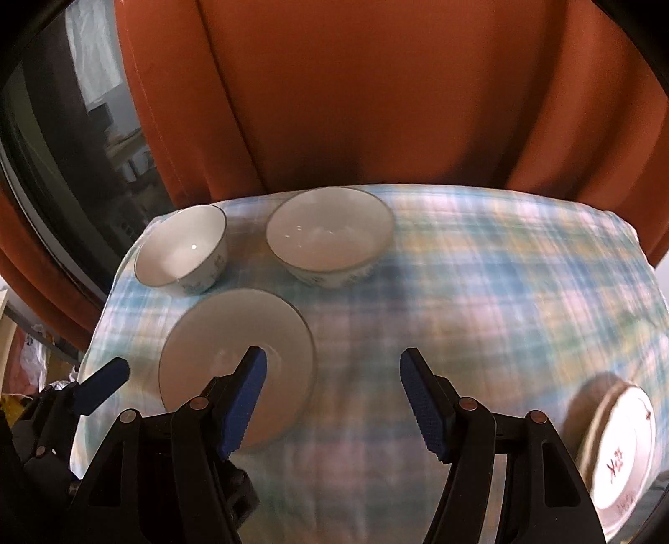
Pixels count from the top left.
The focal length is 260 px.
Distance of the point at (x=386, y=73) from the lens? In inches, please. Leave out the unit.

9.3

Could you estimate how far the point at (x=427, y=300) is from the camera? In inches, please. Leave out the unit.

10.5

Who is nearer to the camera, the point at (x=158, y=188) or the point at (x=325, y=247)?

point at (x=325, y=247)

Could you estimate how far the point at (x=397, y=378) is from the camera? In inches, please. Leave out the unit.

8.7

